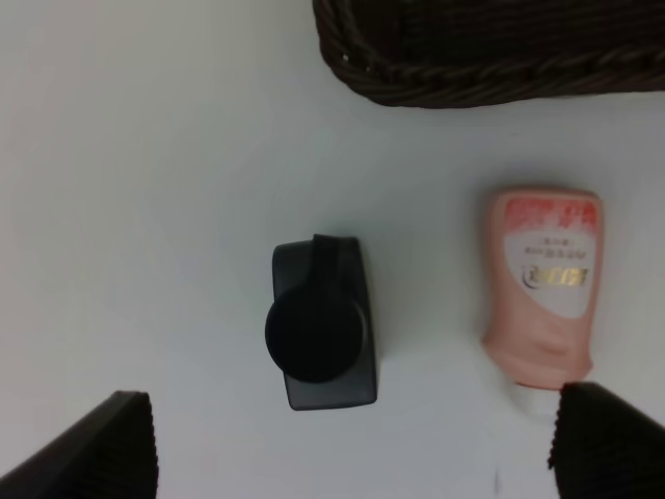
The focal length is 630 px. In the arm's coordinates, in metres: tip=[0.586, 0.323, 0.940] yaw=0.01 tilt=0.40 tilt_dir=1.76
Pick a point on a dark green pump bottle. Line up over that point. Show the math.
Dark green pump bottle: pixel (322, 326)
Going straight down, the gripper lands at: (365, 346)
Offset right in the picture ≈ -0.014 m
Offset up in the picture ≈ 0.007 m
Picture right, in the arm's axes = (cos(yaw), sin(yaw)) = (cos(0.01), sin(0.01)) = (1.000, 0.010)
Picture up, in the arm's axes = (-sin(yaw), cos(yaw)) = (-0.010, 1.000)
Move = offset right × picture right + offset up × picture up = -0.014 × (1.000, 0.010) + 0.007 × (-0.010, 1.000) = (-0.014, 0.007) m
Target = tip + move = (0.586, 0.323) + (-0.014, 0.007) = (0.572, 0.330) m
Distance to move = √((-0.014)² + 0.007²) = 0.016 m
Lined up already (within 0.02 m)? 0.016 < 0.02, so yes
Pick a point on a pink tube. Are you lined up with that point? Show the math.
Pink tube: pixel (542, 282)
Going straight down, the gripper lands at: (365, 346)
Offset right in the picture ≈ 0.079 m
Offset up in the picture ≈ 0.015 m
Picture right, in the arm's axes = (cos(yaw), sin(yaw)) = (cos(0.01), sin(0.01)) = (1.000, 0.010)
Picture up, in the arm's axes = (-sin(yaw), cos(yaw)) = (-0.010, 1.000)
Move = offset right × picture right + offset up × picture up = 0.079 × (1.000, 0.010) + 0.015 × (-0.010, 1.000) = (0.079, 0.016) m
Target = tip + move = (0.586, 0.323) + (0.079, 0.016) = (0.665, 0.339) m
Distance to move = √(0.079² + 0.016²) = 0.081 m
Lined up (within 0.02 m)? 0.081 ≥ 0.02, so no
